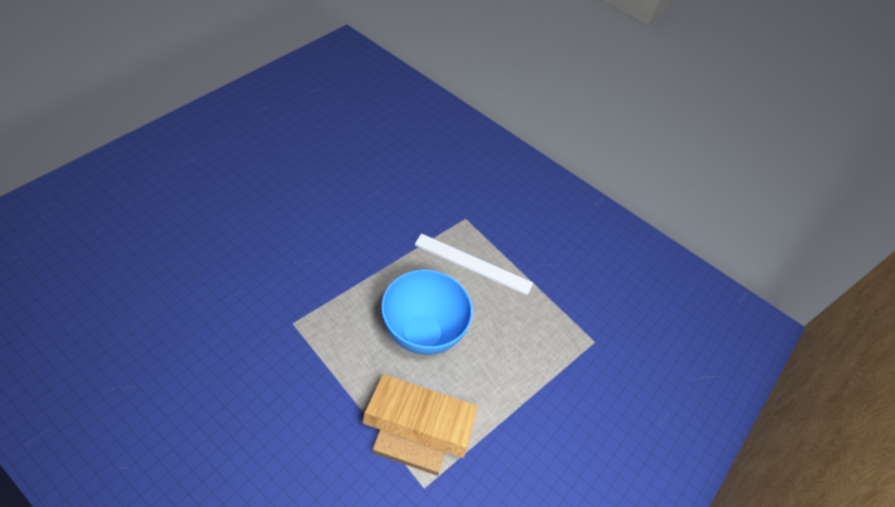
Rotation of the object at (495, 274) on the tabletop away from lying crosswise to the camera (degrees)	24°
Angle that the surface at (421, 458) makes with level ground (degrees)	1°
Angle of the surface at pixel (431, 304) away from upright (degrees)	41°
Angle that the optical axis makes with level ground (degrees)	53°
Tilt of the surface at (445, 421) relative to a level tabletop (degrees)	19°
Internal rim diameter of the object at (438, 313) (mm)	143 millimeters
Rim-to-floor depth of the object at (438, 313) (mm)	78 millimeters
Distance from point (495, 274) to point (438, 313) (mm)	145 millimeters
